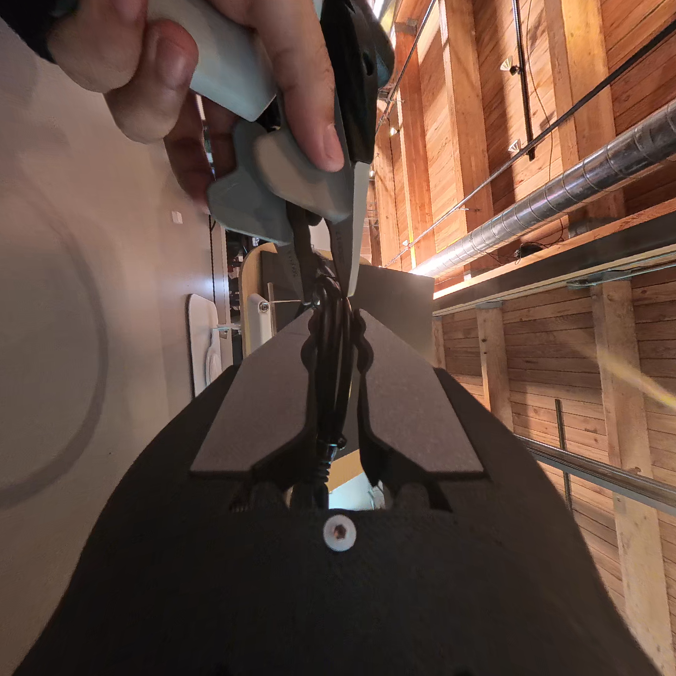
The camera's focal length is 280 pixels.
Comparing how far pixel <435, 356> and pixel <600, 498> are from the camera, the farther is pixel <435, 356>.
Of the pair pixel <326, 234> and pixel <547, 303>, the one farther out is pixel <326, 234>.
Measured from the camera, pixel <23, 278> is 0.12 meters away.
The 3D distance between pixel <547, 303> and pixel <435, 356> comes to 1.90 meters.
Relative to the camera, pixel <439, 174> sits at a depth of 4.36 meters.
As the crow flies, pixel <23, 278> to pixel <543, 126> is 3.85 meters.
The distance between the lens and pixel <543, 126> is 2.69 meters.
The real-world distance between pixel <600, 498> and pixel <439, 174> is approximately 4.38 meters.
